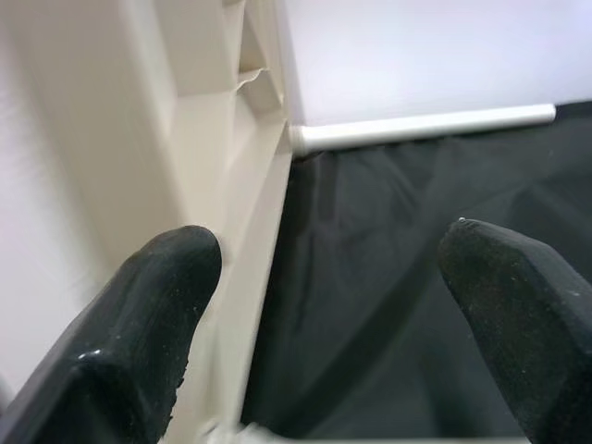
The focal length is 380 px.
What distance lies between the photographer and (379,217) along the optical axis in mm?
352

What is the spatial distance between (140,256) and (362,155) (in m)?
0.471

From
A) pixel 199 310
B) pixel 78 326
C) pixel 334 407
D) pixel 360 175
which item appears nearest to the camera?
pixel 78 326

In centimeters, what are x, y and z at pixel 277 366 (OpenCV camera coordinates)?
(-1.2, 8.2, 20.7)

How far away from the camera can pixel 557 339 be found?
6.0 centimetres

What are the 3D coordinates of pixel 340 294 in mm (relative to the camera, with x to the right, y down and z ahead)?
(28, 52, 258)

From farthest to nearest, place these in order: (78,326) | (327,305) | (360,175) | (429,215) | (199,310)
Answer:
1. (360,175)
2. (429,215)
3. (327,305)
4. (199,310)
5. (78,326)

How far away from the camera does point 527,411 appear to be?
68 millimetres

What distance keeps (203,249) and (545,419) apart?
75 mm

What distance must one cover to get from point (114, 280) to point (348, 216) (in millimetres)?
307

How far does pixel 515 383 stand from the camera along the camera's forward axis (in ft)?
0.234

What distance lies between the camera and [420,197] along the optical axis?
0.380 metres

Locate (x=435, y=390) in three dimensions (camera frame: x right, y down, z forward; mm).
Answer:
(66, 84, 181)

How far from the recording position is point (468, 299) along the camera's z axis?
0.088 metres

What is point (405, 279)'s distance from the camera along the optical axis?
0.263 metres

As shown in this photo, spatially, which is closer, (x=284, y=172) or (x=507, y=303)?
(x=507, y=303)

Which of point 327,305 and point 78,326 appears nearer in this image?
point 78,326

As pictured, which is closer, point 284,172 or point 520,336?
point 520,336

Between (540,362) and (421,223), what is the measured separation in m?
0.276

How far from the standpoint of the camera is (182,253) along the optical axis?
0.080 metres

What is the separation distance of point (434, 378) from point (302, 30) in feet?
1.757

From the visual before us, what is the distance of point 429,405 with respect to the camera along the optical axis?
174 mm

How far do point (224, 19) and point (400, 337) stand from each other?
0.677 ft
